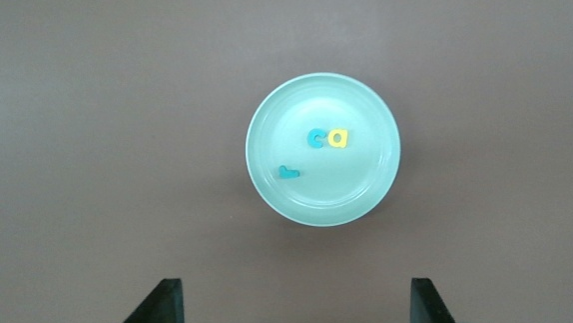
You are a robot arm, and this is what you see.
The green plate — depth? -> 514mm
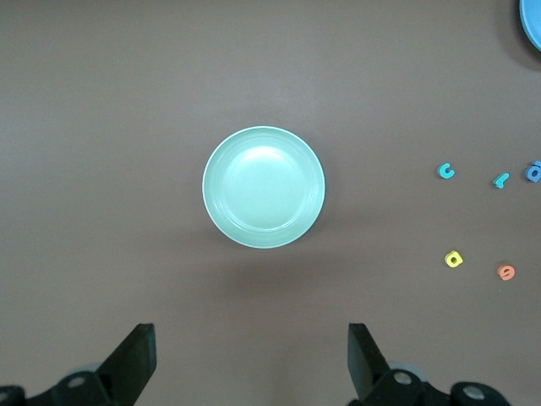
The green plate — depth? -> 546mm
